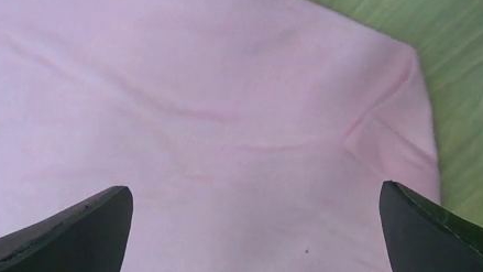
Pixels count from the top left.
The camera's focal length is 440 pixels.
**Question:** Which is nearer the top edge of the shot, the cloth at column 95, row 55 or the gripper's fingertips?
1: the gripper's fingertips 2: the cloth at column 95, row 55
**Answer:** 2

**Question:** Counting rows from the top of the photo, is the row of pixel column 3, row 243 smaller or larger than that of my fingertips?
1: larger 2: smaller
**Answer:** 1

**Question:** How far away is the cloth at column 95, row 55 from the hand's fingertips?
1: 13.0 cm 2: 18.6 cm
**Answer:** 2

